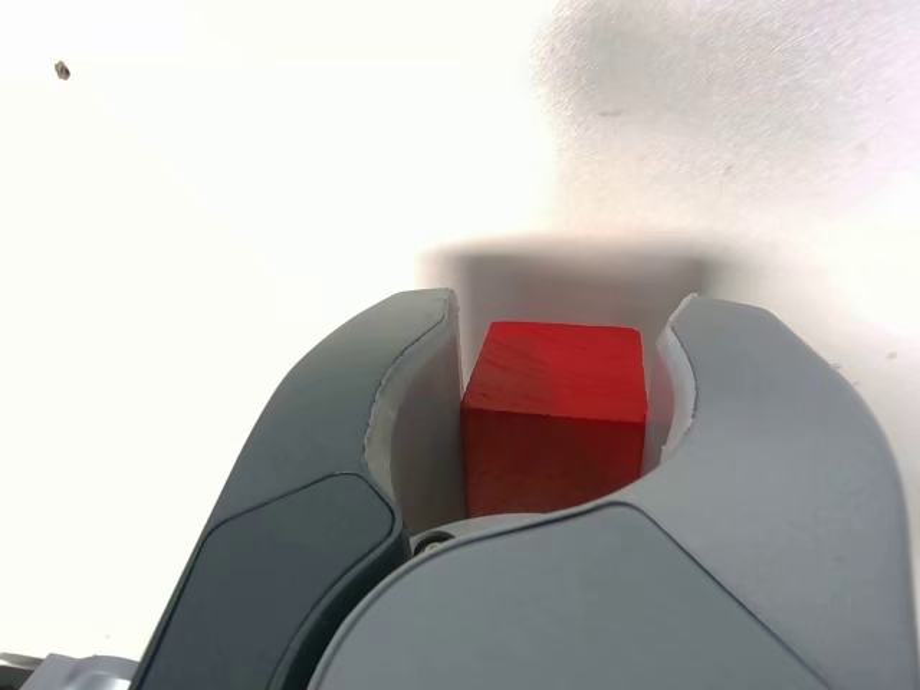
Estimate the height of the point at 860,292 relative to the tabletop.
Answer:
Approx. 0.0 centimeters
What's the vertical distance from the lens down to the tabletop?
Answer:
Approx. 15.5 centimeters
